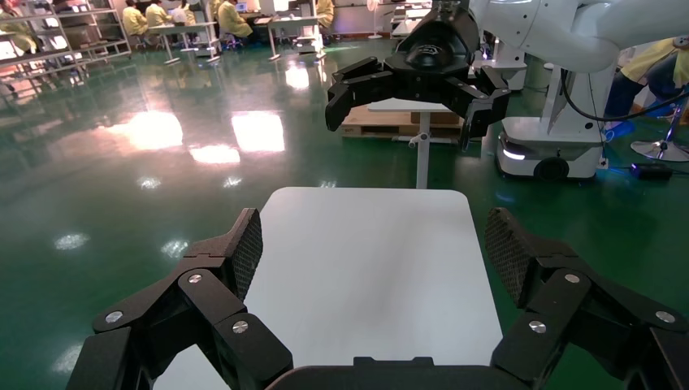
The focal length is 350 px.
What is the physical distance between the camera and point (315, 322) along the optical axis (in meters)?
0.636

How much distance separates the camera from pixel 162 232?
1.975 metres

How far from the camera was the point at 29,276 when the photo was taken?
1.709 m

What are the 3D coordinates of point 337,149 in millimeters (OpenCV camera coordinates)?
(-63, -403, 2839)

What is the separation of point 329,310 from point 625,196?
2153 millimetres

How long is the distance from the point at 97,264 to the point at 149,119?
2.072 m

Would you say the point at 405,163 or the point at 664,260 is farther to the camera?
the point at 405,163

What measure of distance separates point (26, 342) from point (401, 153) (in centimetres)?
238.7

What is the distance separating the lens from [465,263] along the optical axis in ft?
2.517

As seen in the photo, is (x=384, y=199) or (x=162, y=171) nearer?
(x=384, y=199)

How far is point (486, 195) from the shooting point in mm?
2039

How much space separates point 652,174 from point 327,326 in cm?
245.4

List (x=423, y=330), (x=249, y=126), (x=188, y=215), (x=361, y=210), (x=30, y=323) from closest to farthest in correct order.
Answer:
(x=423, y=330), (x=361, y=210), (x=30, y=323), (x=188, y=215), (x=249, y=126)

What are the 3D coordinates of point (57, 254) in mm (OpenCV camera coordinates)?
(-1507, 290, 1831)

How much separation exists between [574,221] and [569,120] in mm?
586

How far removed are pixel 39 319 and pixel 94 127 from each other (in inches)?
92.96

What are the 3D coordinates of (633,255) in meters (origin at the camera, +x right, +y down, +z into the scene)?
(1.324, 0.259, 1.610)

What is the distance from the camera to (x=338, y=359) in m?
0.576

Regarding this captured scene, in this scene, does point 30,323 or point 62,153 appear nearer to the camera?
point 30,323

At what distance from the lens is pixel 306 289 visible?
70.1 cm

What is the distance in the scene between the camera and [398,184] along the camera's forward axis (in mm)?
2403

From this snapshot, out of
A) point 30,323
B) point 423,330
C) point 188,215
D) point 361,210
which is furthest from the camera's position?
point 188,215

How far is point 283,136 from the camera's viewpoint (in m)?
3.045
